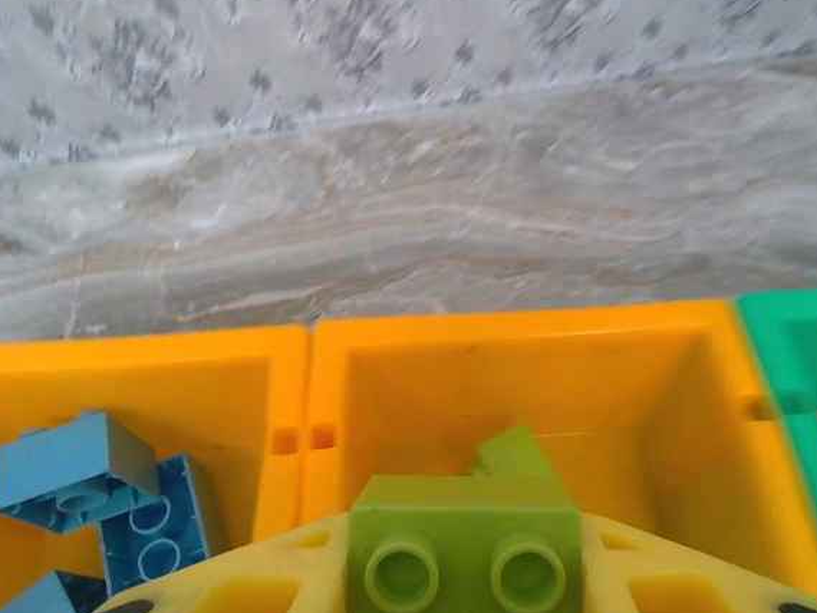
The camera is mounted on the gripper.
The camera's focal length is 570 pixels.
Prompt: The small green brick near 465,574 stays put while the blue brick near 76,474 is moved to it. Is that move closer to the camera or farther from the camera?
Response: closer

Prompt: The blue brick near 76,474 doesn't move. Which way, right or left, does the small green brick near 465,574 need to travel in the image to reach it?
Response: left

